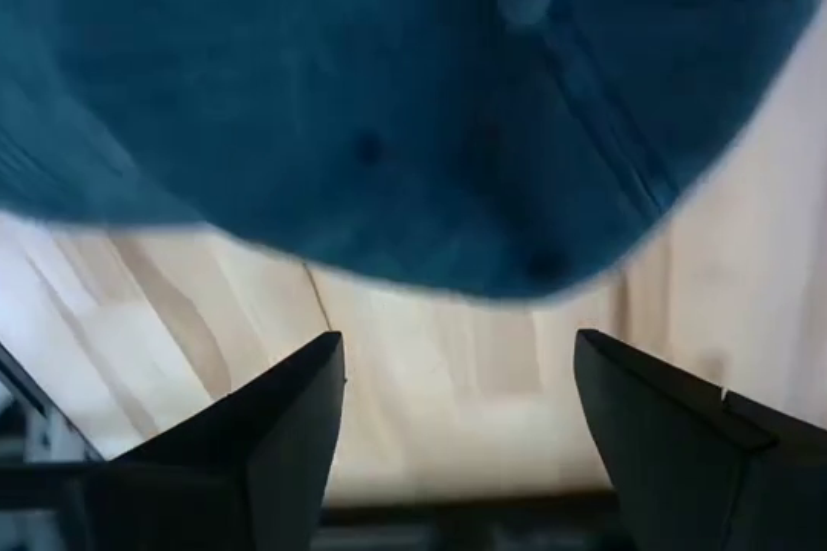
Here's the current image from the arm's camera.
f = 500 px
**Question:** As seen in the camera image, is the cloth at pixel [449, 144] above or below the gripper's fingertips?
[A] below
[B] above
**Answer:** [B] above

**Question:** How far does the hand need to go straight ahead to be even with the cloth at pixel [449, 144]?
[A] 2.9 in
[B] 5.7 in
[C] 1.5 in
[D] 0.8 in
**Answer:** [A] 2.9 in

